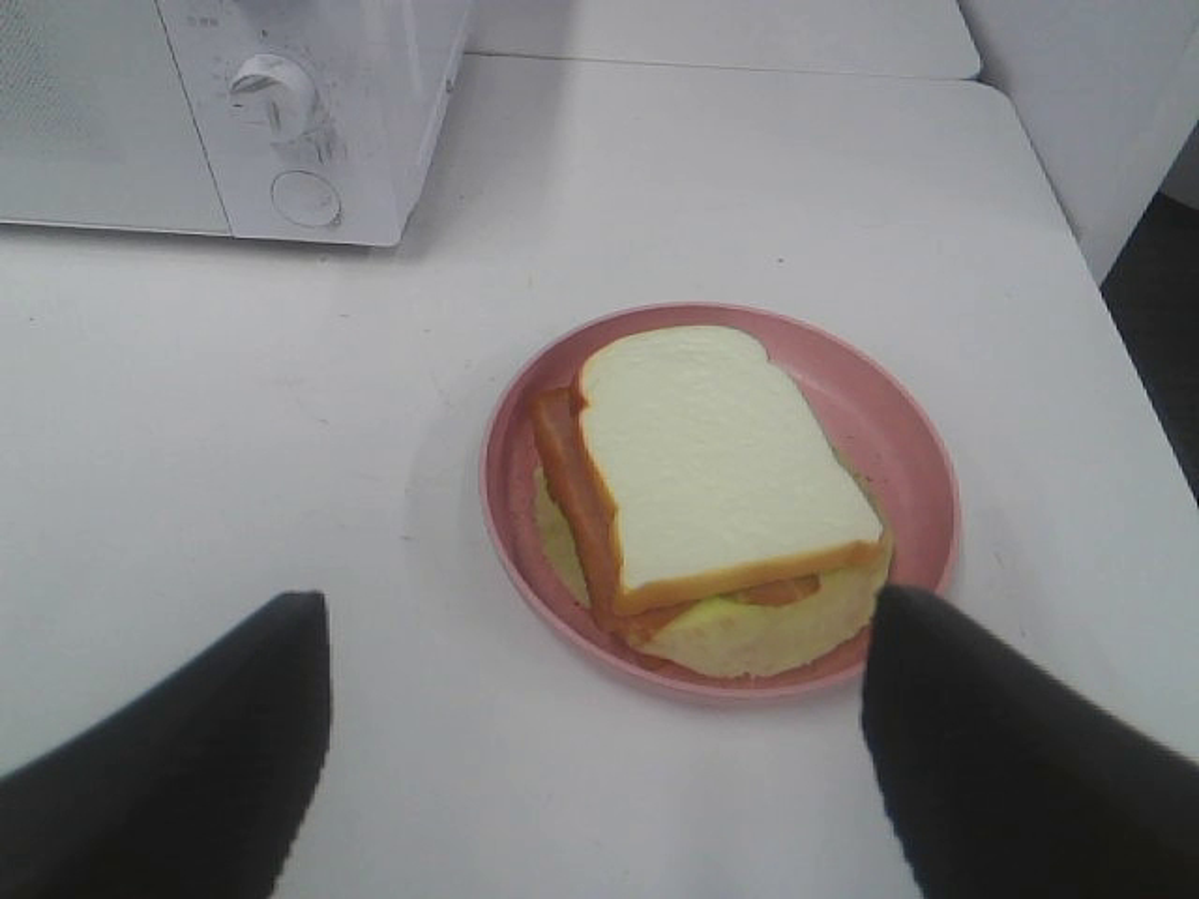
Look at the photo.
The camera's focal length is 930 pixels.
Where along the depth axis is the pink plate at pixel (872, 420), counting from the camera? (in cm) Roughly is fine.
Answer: approximately 45 centimetres
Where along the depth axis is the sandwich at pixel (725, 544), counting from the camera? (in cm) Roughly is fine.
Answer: approximately 36 centimetres
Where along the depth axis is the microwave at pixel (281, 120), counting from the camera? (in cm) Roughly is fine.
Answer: approximately 44 centimetres
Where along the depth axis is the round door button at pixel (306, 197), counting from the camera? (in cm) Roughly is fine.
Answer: approximately 49 centimetres
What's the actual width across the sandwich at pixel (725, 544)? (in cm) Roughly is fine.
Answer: approximately 12 centimetres
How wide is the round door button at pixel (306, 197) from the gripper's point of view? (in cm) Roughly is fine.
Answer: approximately 3 centimetres
